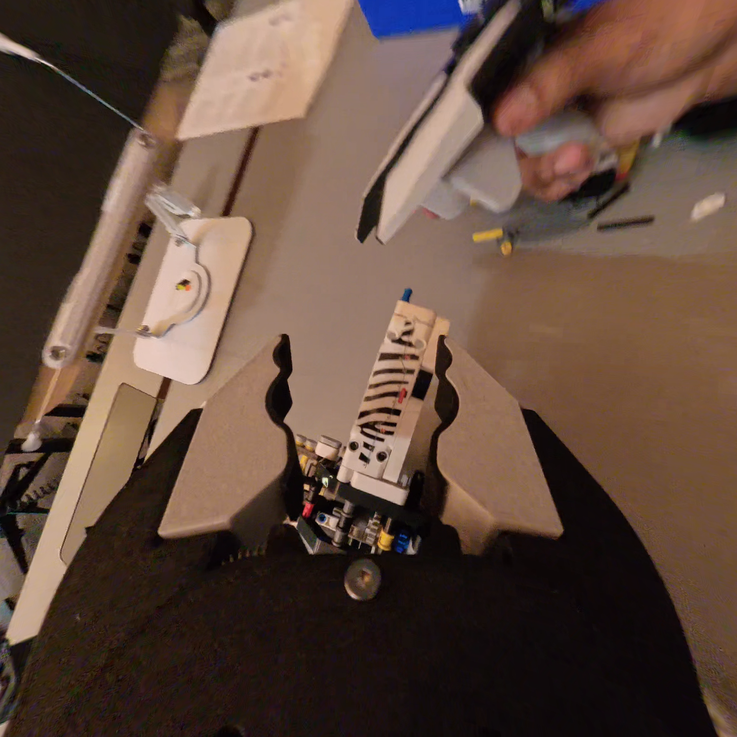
Operator: Compute the norm of the vector from the surface at column 268, row 442 to the surface at column 305, row 213. I need it in millimeters. Return JSON.
Robot: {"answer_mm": 345}
Operator: For the surface at column 423, row 124 and the surface at column 422, row 726, which is farther from the camera? Return JSON.
Robot: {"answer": "surface at column 423, row 124"}
Operator: I need to know which of the surface at column 268, row 442 and the surface at column 305, row 213 is farther from the camera. Return JSON.
Robot: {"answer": "surface at column 305, row 213"}
Operator: Which of the surface at column 388, row 230 and the surface at column 33, row 502 is at the greater distance from the camera? Return JSON.
Robot: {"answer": "surface at column 33, row 502"}
Operator: how far away is the surface at column 184, row 65 from the camera in this shot
I need it in millimeters. Return JSON.
Robot: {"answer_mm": 2052}
Operator: From the surface at column 33, row 502, how far is the surface at column 184, row 65 in millimeters? Return JSON.
Robot: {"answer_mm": 2798}
Operator: What is the true 3D distance from the surface at column 423, row 124 to the surface at column 388, row 230 in millimeters? Return JSON.
Robot: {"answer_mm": 47}
